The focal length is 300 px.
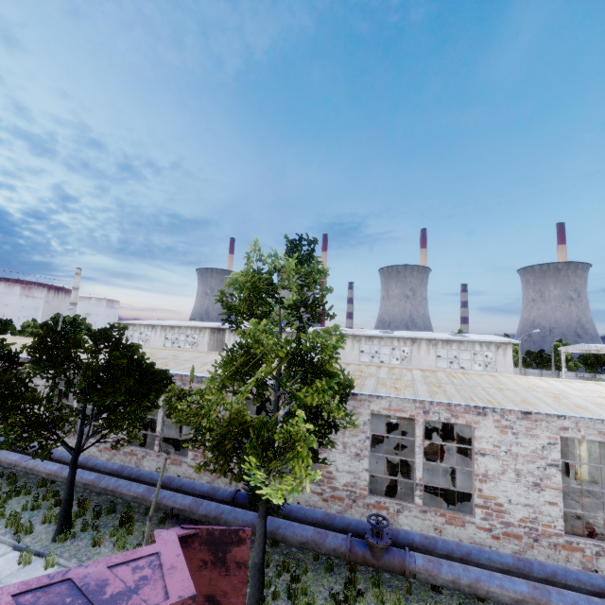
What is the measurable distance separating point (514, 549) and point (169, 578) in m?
11.4

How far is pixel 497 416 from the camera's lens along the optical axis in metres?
10.8

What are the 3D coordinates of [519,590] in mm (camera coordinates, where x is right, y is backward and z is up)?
(5345, -7453, -7092)

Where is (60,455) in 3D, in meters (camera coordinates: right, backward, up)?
(-10.93, -13.64, -6.88)

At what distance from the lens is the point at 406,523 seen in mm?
11227

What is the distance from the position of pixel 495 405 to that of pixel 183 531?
10639mm

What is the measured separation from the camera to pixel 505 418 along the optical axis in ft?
35.3

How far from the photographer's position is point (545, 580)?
26.5ft

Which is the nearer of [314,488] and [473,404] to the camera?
[473,404]

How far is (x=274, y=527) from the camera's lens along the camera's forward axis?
9375 mm

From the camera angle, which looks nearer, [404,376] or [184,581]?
[184,581]

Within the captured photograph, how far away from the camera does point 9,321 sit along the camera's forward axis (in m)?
55.9

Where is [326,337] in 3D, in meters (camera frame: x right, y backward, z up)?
(0.64, -8.06, -0.92)

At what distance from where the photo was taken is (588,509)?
45.1ft

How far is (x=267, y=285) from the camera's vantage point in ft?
29.0

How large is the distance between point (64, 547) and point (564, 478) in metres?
23.7

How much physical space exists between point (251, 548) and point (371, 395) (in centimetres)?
667

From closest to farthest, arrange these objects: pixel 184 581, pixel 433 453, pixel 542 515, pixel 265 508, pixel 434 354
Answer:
pixel 184 581 < pixel 265 508 < pixel 542 515 < pixel 433 453 < pixel 434 354

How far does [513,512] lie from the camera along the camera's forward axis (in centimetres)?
1034

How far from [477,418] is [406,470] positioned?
792 cm

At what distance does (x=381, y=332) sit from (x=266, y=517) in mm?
32128

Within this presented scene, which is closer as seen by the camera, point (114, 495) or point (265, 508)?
point (265, 508)

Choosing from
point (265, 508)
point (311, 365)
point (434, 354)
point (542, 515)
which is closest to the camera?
point (311, 365)
